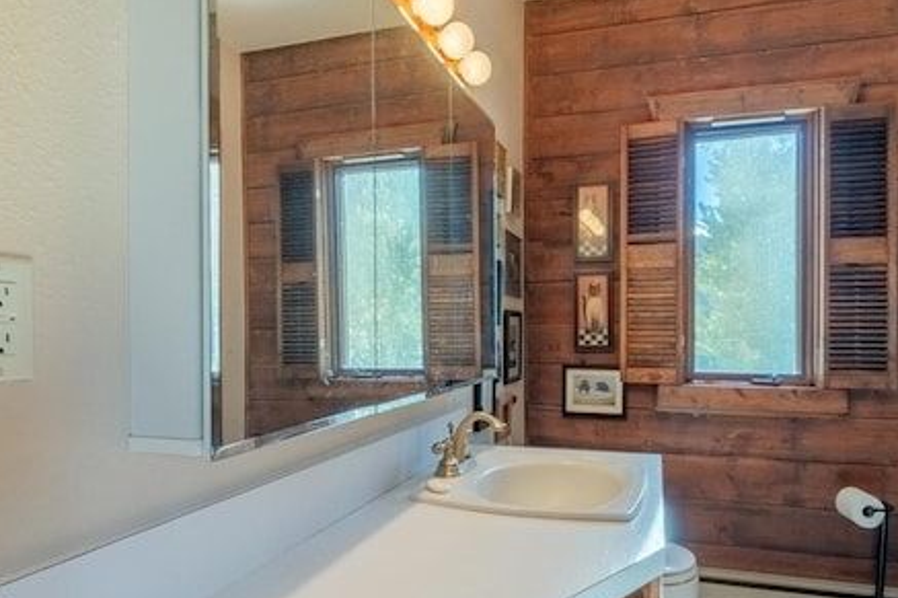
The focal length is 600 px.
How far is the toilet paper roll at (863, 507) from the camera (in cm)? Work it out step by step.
Opposite edges: (835, 495), (884, 520)
True span ≈ 19.1 cm
Span in the image = √((884 − 835)² + (520 − 495)²) = 55 px
Depth = focal length × true span / span in the image = 600 × 19.1 / 55 = 208.4 cm
